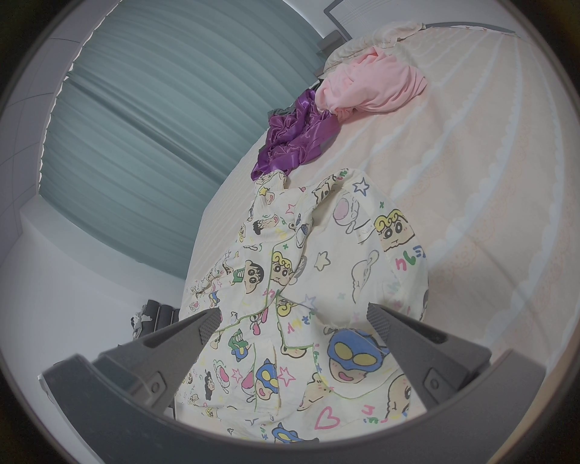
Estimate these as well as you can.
* **camera range gap the point at x=221, y=165 over the point at x=206, y=220 (inches):** 16.1
* **d(the point at x=212, y=250, the point at x=253, y=320) (inches):** 15.6
* **Distance (the point at x=206, y=220, the point at x=412, y=158) (inches):** 41.1
* **sensor-to-point at x=175, y=110 distance (inches):** 36.1
* **greater camera distance (the point at x=240, y=109, the point at x=253, y=320):** point at x=240, y=109
* **the point at x=412, y=158 depth estimate (inches):** 5.8
* **3D dist the point at x=175, y=110 to the point at x=240, y=109 (inches):** 22.2
